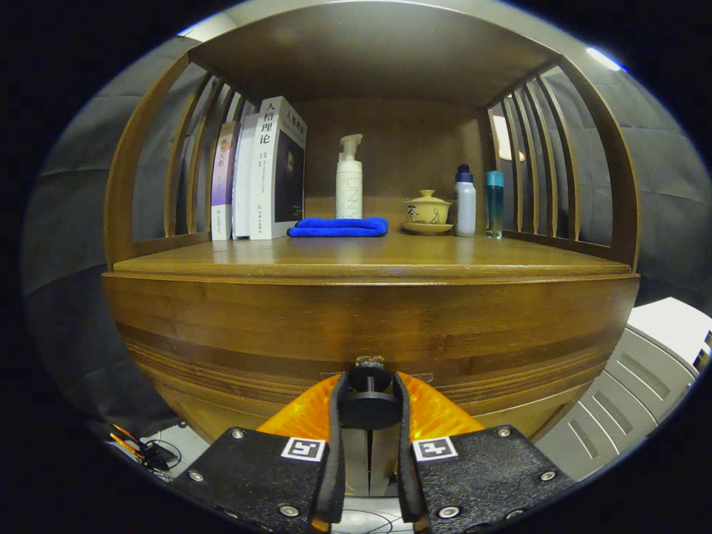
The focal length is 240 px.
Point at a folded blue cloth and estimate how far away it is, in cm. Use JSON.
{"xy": [339, 227], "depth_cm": 33.8}
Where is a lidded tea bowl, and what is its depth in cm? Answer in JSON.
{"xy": [428, 212], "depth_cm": 36.0}
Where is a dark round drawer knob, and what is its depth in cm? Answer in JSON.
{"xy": [368, 404], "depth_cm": 10.8}
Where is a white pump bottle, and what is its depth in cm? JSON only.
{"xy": [348, 178], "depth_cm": 35.8}
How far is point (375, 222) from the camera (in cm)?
33.2
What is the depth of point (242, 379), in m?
0.153
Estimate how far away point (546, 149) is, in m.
0.241
